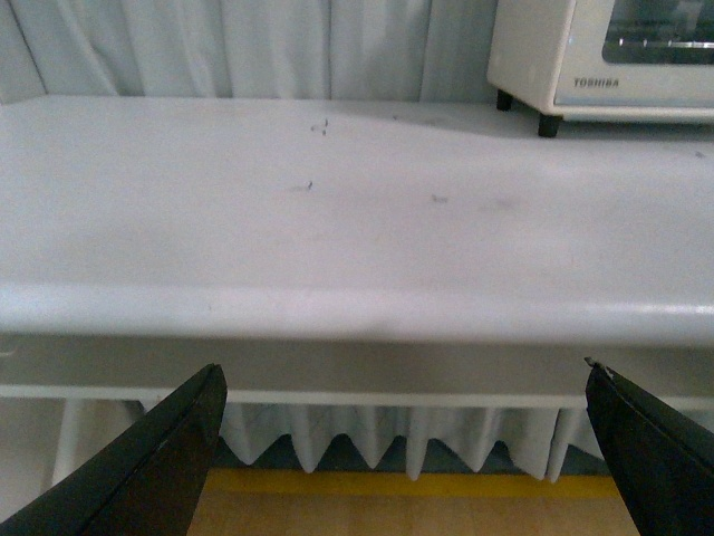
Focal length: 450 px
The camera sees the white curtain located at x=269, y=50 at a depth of 0.551 m.
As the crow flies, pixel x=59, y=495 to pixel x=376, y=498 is 0.919 m.
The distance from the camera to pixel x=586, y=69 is 0.402 m.
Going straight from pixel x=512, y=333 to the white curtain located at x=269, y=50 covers 0.486 m.
